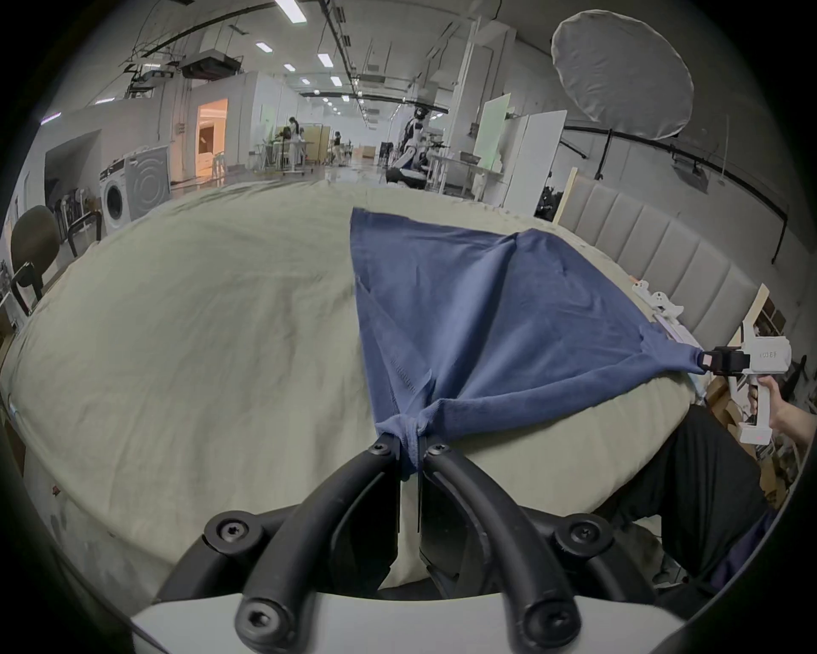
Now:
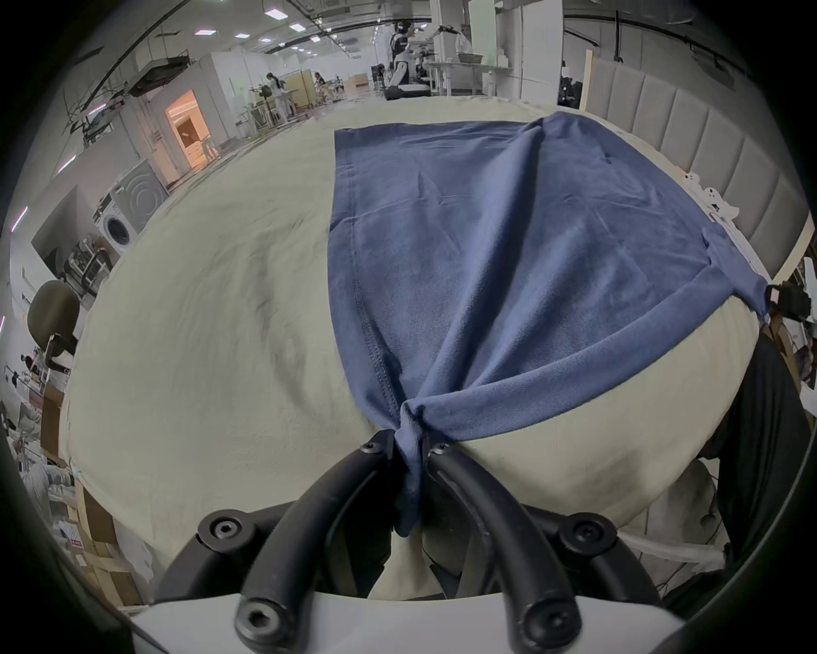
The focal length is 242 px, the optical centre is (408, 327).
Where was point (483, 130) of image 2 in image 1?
[468, 238]
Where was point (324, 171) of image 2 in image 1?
[340, 241]
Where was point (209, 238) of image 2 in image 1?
[228, 259]
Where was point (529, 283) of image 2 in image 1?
[489, 360]
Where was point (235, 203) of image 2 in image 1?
[254, 237]
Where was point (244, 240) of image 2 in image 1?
[266, 275]
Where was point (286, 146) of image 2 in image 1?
[302, 201]
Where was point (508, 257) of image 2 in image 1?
[476, 341]
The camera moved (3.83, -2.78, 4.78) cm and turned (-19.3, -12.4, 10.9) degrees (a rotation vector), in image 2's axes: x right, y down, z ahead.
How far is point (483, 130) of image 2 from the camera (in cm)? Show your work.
Same point in image 1: (468, 238)
Lens distortion: too large to triangulate
Depth by eye ≈ 30.5 cm
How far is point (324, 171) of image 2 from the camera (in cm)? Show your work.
Same point in image 1: (340, 241)
Lens distortion: too large to triangulate
Depth by eye ≈ 25.1 cm
